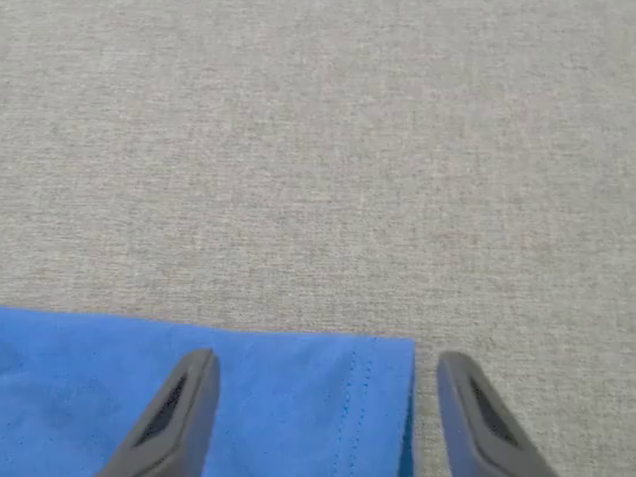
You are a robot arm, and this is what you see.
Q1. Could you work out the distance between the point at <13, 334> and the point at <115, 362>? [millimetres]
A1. About 39 millimetres

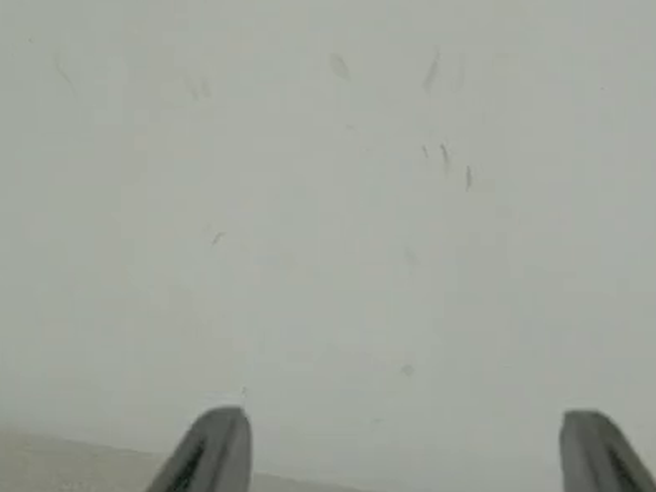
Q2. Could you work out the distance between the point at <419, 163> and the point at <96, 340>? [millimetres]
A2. About 302 millimetres

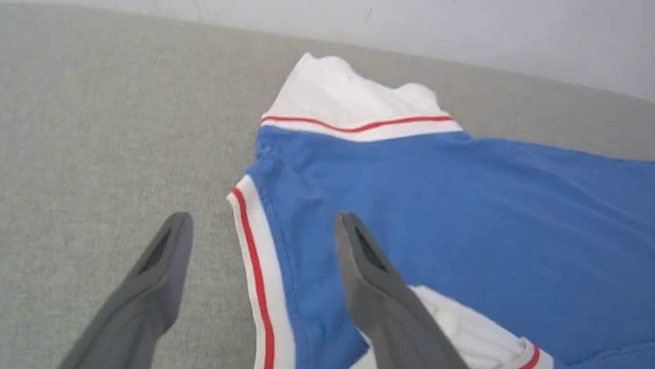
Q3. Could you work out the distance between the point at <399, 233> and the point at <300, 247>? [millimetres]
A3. About 71 millimetres

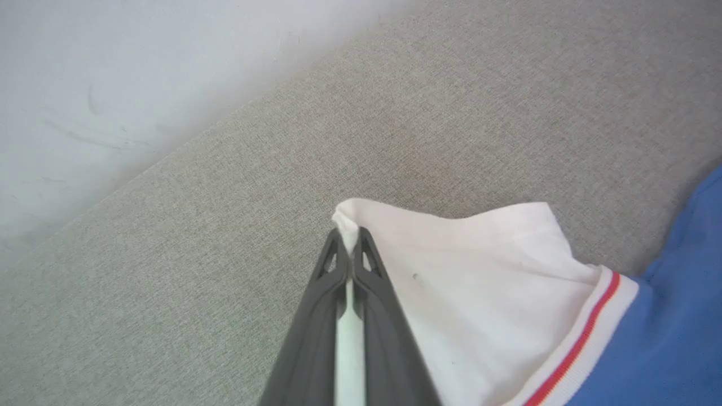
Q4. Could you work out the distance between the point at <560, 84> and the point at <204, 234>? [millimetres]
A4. About 287 millimetres

